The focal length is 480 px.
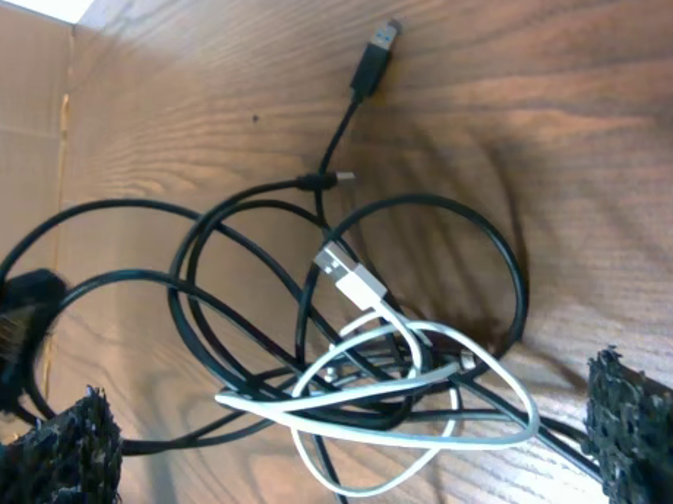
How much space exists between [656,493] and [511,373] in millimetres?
141

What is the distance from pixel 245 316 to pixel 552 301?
0.240 metres

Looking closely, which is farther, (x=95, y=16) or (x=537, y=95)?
(x=95, y=16)

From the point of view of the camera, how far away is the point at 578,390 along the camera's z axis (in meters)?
0.185

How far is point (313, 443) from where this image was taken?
0.994 feet

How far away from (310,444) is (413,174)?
18.4cm

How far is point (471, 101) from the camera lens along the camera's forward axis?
0.747 ft

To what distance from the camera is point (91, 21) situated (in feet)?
2.556

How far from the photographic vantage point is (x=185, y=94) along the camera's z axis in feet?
1.573

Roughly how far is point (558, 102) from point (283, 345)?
22.7 centimetres

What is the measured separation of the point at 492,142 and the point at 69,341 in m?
0.797

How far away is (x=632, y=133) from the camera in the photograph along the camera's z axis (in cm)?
17.5

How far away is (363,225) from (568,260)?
11.9 cm

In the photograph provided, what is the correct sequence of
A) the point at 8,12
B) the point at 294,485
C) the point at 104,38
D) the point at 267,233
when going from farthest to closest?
the point at 8,12, the point at 104,38, the point at 267,233, the point at 294,485

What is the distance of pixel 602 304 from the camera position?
0.180m

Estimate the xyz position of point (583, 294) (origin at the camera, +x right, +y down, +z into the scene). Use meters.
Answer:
(0.097, 0.017, 0.186)

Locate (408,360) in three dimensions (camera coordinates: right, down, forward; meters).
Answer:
(0.036, 0.053, 0.233)

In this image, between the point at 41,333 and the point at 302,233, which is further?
the point at 302,233

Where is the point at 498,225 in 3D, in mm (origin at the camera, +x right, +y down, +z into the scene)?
(73, -12, 214)

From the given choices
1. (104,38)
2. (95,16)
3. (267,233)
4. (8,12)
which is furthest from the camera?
(8,12)

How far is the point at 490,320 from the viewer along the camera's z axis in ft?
0.705

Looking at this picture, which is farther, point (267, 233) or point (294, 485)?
point (267, 233)

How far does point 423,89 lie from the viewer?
250 millimetres
